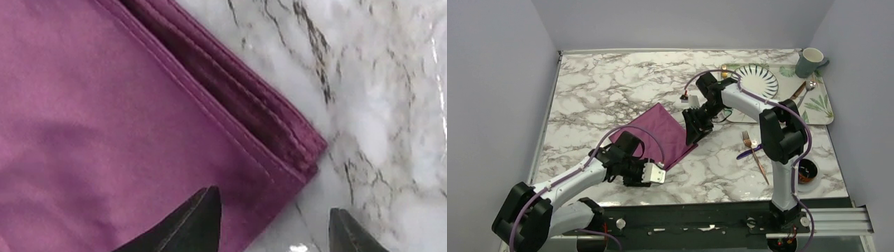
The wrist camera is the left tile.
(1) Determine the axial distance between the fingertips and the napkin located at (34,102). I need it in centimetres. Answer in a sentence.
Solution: Moving straight along its axis, the tool tip reaches the level of the napkin located at (34,102) after 3.4 centimetres.
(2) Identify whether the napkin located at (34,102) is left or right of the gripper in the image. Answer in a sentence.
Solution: The side of the gripper that the napkin located at (34,102) is on is the left.
